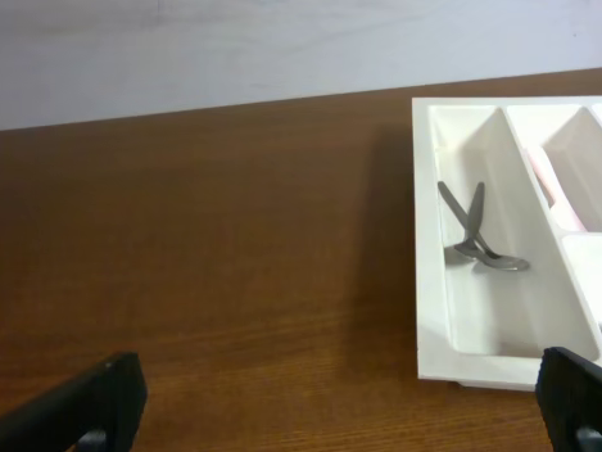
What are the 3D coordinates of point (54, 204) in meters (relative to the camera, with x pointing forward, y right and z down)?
(0.456, -0.253, -0.022)

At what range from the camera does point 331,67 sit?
576 mm

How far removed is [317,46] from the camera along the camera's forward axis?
559 mm

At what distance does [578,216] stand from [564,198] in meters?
0.022

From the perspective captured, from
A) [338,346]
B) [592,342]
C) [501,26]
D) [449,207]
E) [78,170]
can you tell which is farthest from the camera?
[501,26]

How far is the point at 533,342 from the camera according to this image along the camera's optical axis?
26.0cm

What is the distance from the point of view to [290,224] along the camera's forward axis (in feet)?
1.255

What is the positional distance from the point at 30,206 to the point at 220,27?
304mm

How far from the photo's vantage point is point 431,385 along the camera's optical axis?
0.246m

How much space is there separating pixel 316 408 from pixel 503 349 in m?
0.127

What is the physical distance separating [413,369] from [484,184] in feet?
0.709

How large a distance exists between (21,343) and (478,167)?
41.9 centimetres

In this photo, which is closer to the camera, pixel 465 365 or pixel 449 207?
pixel 465 365

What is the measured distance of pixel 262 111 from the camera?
578 mm

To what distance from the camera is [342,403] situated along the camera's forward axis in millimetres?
247

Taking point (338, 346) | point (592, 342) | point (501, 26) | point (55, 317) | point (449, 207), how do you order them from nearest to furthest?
point (592, 342)
point (338, 346)
point (55, 317)
point (449, 207)
point (501, 26)

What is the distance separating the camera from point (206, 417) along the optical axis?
25.4cm

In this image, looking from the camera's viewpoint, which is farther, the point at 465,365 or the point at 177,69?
the point at 177,69

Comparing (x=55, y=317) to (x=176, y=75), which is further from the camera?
(x=176, y=75)

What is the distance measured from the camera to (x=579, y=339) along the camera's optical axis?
0.220 meters

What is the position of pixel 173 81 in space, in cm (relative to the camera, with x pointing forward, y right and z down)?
(58.4, -17.1, -19.6)

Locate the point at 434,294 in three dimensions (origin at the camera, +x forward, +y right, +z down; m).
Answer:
(0.251, 0.083, 0.042)

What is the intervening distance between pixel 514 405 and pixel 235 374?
0.560ft
